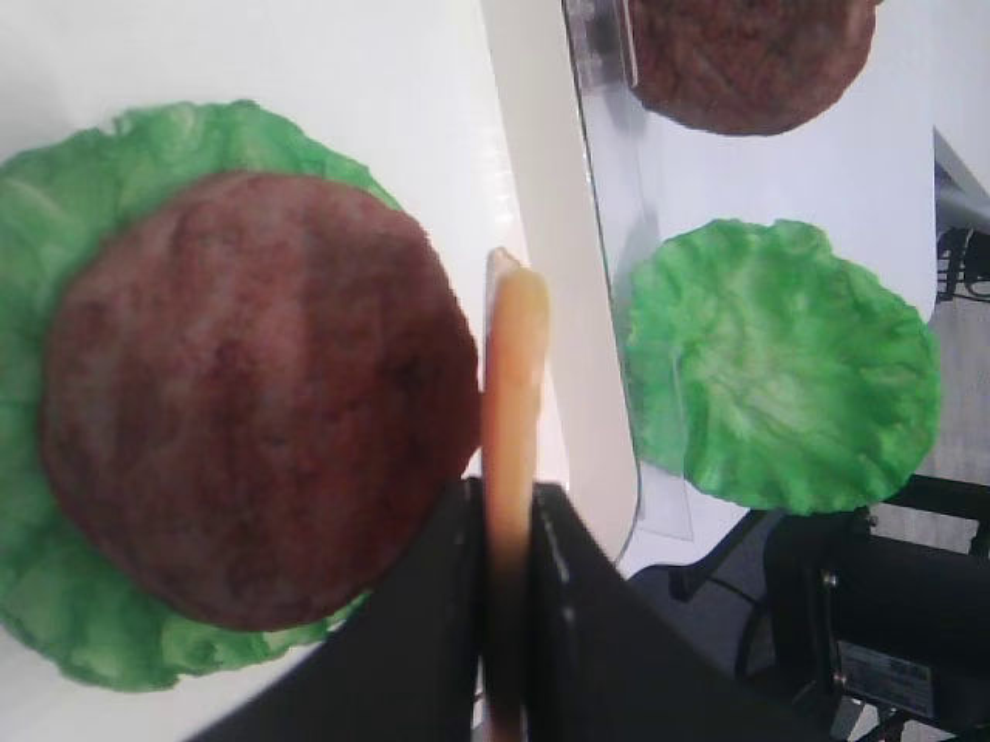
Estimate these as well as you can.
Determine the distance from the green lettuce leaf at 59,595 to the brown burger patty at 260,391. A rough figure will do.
The distance is about 52 millimetres.
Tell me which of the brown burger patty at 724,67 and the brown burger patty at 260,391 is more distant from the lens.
The more distant is the brown burger patty at 724,67.
